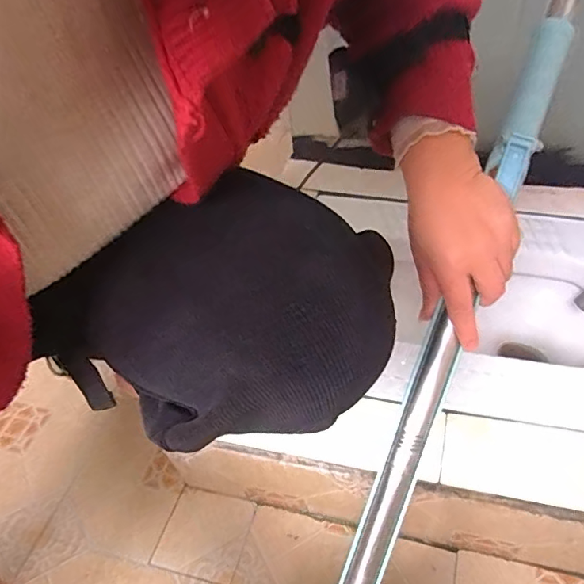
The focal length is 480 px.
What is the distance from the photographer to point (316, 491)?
1.956 ft

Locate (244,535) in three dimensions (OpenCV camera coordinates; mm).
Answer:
(-67, 357, 659)

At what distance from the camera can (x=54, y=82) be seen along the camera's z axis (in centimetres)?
22.3

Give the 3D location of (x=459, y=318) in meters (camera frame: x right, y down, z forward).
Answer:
(0.136, 0.024, 0.371)

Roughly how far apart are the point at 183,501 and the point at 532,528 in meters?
0.495

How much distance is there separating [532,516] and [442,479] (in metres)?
0.113

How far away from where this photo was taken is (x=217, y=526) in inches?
26.61

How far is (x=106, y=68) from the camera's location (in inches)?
9.19

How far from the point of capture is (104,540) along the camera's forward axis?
686 mm

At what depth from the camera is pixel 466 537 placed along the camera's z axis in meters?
0.584

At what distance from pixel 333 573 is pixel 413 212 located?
50.1 cm

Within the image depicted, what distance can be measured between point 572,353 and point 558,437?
28.5 centimetres

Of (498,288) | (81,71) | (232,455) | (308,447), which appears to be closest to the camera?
(81,71)

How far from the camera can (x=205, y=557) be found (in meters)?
0.646

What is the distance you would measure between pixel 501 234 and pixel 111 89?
0.867 feet

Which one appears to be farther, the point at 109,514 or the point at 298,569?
the point at 109,514

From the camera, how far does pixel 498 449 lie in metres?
0.520

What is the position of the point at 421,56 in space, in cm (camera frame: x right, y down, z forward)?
(9.9, -17.1, 37.6)

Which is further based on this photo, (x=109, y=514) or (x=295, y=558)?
(x=109, y=514)

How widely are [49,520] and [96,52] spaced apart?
2.358ft

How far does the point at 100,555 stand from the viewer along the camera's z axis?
67.0cm

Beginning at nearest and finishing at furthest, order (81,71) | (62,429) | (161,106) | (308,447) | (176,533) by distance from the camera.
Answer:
(81,71), (161,106), (308,447), (176,533), (62,429)

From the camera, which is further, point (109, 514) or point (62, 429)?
point (62, 429)
